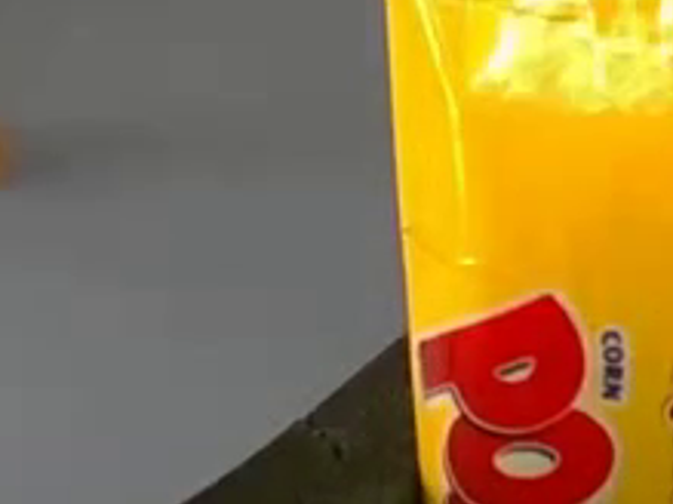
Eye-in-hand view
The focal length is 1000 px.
- Please compute the straight-line distance between the surface at (391, 195) and the surface at (232, 195).
- Approximately 2.1 inches.
- What's the camera depth reading for the surface at (576, 422)?
- Approximately 2.4 inches.
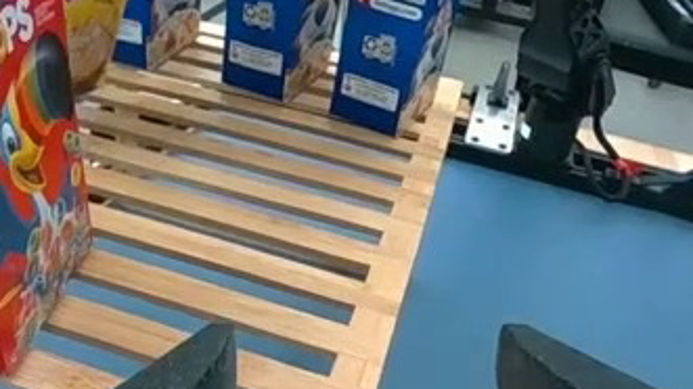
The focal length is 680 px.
- Please compute the straight-line distance between the surface at (193, 101) and the surface at (354, 195).
- Approximately 4.6 inches.
- What's the camera depth reading for the surface at (193, 101)?
- Approximately 14.8 inches.
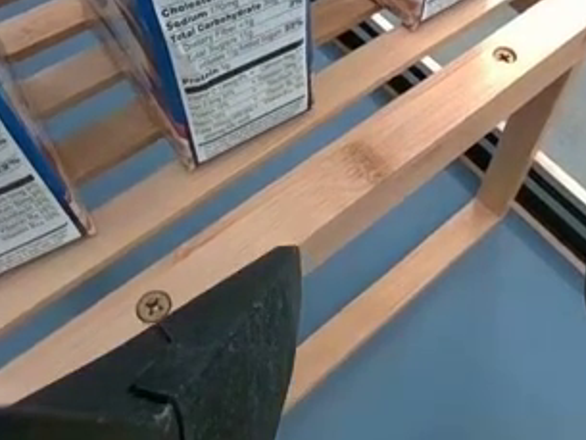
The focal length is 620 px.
- Please compute the straight-line distance between the surface at (462, 77) and the surface at (310, 312).
- Approximately 7.0 inches.
- What's the camera depth reading for the surface at (429, 45)?
- Approximately 8.3 inches.
